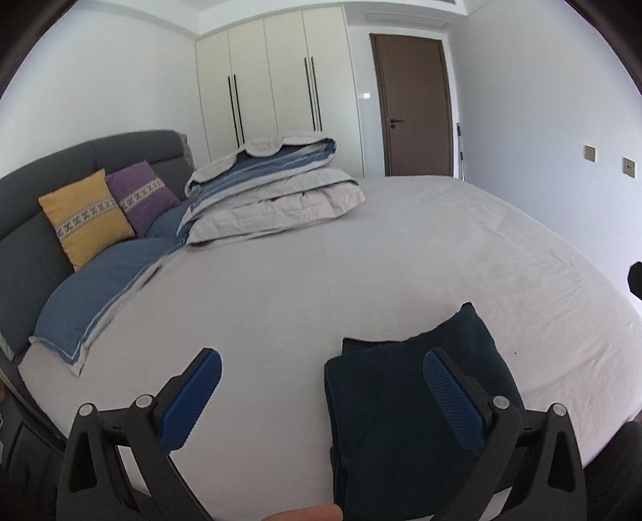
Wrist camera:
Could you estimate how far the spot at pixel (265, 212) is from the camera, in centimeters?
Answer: 84.4 cm.
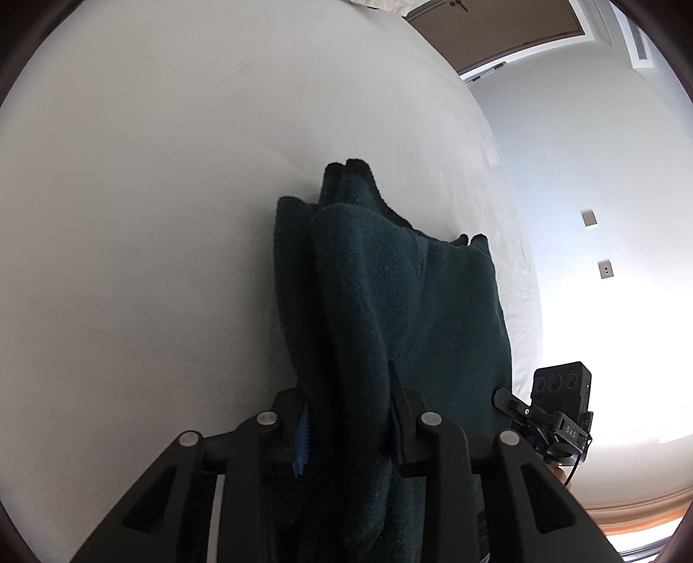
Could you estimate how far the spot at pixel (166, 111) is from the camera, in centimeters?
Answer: 9.3 cm.
